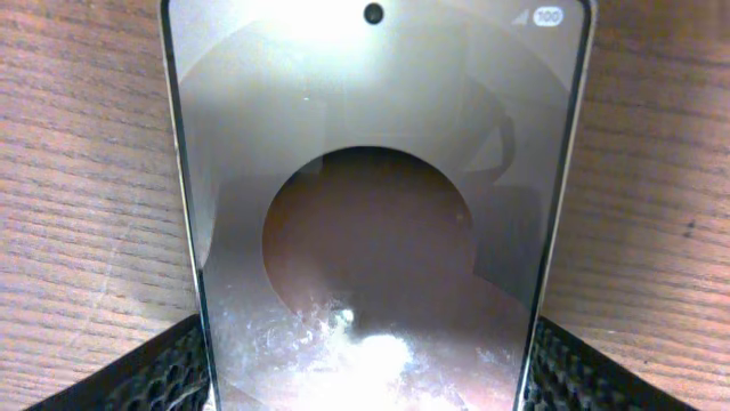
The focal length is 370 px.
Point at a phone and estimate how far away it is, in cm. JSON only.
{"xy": [376, 115], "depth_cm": 7.3}
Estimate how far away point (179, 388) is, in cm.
8.4
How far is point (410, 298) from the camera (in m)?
0.086
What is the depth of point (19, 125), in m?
0.079
